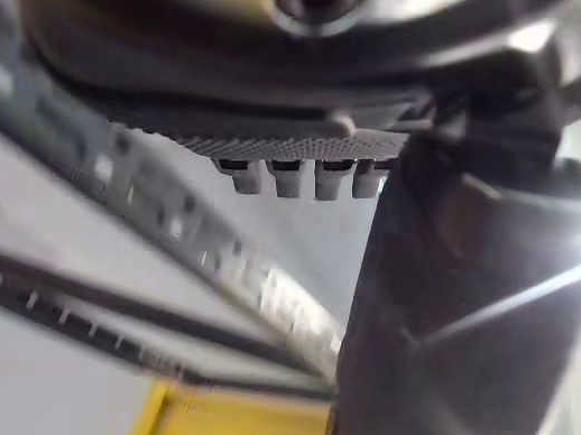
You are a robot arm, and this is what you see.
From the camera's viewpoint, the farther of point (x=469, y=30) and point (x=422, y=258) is point (x=422, y=258).
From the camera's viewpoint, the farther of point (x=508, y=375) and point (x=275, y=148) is point (x=275, y=148).
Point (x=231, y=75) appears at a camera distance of 5.2 cm.
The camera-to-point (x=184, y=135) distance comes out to 7.0 cm.
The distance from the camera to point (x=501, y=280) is 5.9 cm.
